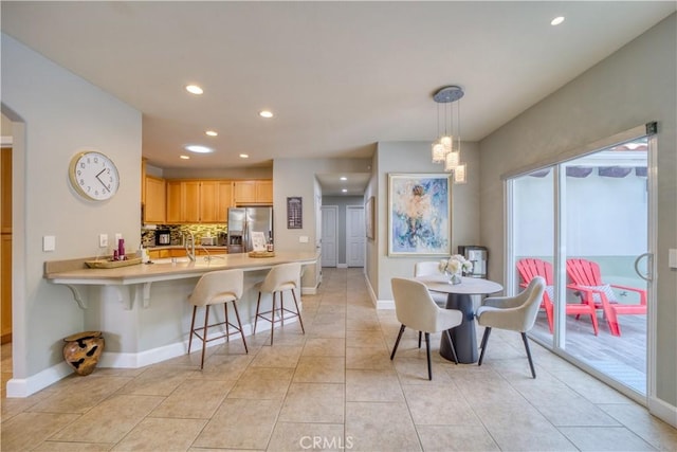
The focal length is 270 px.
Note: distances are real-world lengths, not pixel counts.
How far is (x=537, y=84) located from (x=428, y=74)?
1100 mm

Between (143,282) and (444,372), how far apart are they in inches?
108

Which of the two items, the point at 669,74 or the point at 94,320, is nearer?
the point at 669,74

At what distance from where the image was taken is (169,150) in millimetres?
4645

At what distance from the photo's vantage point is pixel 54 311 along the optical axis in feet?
7.37

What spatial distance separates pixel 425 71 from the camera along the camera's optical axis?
7.58 ft

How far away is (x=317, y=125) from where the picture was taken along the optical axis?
3541 millimetres

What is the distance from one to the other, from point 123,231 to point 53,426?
1681 millimetres

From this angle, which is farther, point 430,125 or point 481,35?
point 430,125

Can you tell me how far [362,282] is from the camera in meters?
6.64

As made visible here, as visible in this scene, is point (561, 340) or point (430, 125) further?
point (430, 125)

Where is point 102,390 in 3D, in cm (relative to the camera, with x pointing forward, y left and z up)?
(217, 189, -131)

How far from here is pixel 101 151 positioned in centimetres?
259

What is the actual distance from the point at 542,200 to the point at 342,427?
10.2ft

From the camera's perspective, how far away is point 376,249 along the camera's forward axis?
15.0 feet

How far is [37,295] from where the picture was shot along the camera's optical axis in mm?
2113

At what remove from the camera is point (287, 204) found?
524 centimetres

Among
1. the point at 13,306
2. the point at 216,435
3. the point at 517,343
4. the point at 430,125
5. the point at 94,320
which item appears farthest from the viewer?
the point at 430,125

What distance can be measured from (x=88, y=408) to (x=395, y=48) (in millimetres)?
3436

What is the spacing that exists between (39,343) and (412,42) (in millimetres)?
3666

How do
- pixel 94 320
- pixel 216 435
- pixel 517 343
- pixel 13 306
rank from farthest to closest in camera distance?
pixel 517 343 → pixel 94 320 → pixel 13 306 → pixel 216 435

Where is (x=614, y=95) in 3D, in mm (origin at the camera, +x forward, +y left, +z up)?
(2119, -2152, 1016)

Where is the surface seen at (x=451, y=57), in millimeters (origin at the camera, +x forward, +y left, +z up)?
(2125, -882, 1317)
